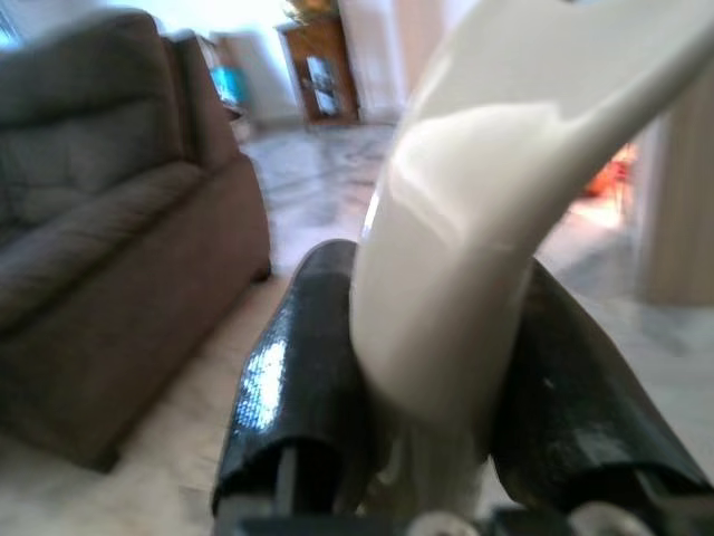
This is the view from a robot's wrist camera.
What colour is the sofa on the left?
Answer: Brown
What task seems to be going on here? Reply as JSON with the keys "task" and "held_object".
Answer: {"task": "holding or carrying an object through a room", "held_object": "a smooth, glossy, off-white curved item"}
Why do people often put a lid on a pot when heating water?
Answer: A lid keeps the heat in, so the water boils faster.
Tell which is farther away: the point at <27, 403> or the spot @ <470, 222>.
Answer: point at <27, 403>
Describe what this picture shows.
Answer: A gripper with black fingers holds a glossy off-white object in a room with a large padded seat on the left and a pale, shiny floor.
